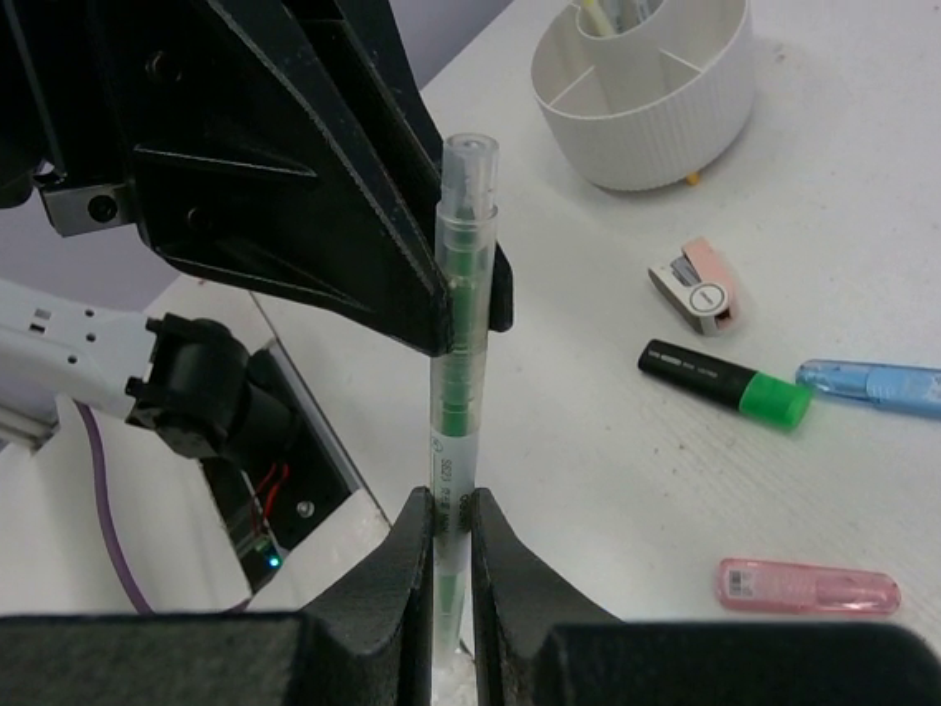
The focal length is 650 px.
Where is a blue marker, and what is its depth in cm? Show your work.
Position in the image: (905, 389)
Edge pixels: (883, 409), (887, 366)
Apparent size = √((887 - 883)² + (409 - 366)²) = 43 px
Actual size ≈ 2.4 cm
Depth = focal length × actual size / apparent size = 650 × 2.4 / 43 = 36.3 cm
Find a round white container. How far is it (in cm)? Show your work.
Position in the image: (673, 91)
Edge pixels: (537, 100), (752, 89)
Apparent size = √((752 - 537)² + (100 - 89)²) = 215 px
Actual size ≈ 14.6 cm
Depth = focal length × actual size / apparent size = 650 × 14.6 / 215 = 44.1 cm
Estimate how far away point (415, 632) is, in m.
0.071
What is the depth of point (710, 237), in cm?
45.7
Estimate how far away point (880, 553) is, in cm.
33.6
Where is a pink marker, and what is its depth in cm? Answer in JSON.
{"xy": [751, 586], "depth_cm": 34.6}
